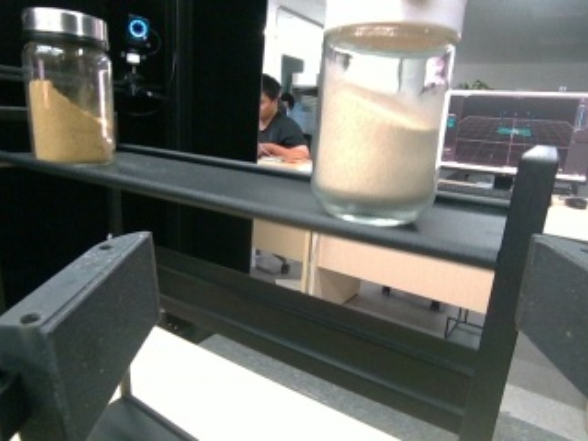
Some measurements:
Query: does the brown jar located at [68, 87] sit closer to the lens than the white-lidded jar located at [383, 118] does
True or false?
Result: False
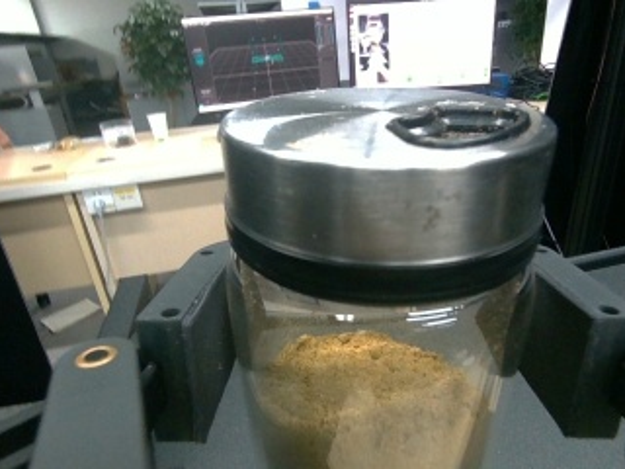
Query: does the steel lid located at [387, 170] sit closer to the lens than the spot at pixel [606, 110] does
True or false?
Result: True
